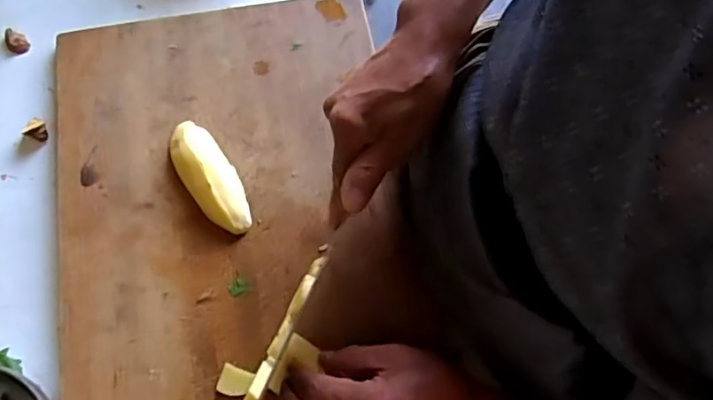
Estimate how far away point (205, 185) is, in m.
0.538
